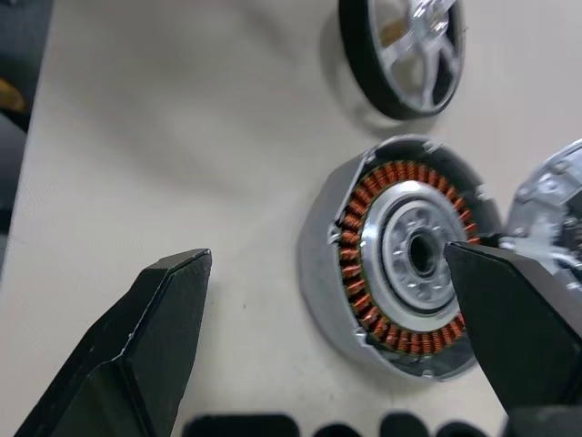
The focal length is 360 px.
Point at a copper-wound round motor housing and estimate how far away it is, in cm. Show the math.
Position in the image: (386, 211)
Endpoints: (374, 366), (419, 135)
Span in pixels = sqrt((419 - 374)^2 + (366 - 135)^2) = 235 px
Actual span: about 9.5 cm
Distance = focal length * actual span / span in pixels = 360 * 9.5 / 235 = 14.6 cm
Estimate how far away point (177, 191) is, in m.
0.129
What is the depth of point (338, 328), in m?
0.131
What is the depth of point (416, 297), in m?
0.140
